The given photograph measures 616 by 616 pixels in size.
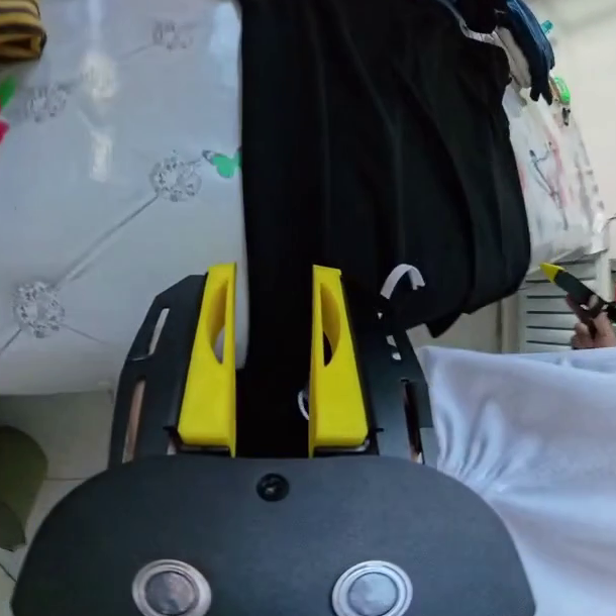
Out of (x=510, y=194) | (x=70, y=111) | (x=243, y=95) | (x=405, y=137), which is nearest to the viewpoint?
(x=70, y=111)

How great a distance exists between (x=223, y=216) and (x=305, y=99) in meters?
0.14

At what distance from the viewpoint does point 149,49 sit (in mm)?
158

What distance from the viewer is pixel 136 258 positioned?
0.17 metres

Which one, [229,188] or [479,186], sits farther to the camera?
[479,186]

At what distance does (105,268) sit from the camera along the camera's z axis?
0.532 ft

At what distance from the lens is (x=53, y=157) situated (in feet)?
0.44

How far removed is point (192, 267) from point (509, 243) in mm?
486

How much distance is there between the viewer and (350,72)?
0.795 feet

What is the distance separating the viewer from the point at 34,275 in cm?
13.6

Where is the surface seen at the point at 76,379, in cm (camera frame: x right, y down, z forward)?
(-17.3, 6.1, 16.8)

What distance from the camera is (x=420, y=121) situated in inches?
12.11

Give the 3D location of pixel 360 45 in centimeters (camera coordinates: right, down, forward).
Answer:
(7.6, -32.1, 25.4)

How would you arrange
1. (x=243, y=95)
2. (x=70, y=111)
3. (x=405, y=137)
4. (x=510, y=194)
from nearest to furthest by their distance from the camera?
(x=70, y=111) < (x=243, y=95) < (x=405, y=137) < (x=510, y=194)

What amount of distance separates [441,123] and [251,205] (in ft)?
1.08

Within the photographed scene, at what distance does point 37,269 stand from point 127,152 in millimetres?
109

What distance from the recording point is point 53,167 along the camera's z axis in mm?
135

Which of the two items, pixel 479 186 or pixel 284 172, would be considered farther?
pixel 479 186

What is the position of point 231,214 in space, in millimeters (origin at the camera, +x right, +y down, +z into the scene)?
(-59, -72, 206)

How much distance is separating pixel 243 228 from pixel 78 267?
0.420 ft

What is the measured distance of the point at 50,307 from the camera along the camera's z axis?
0.472 ft

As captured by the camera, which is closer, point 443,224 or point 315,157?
point 315,157

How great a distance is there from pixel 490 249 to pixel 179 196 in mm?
417
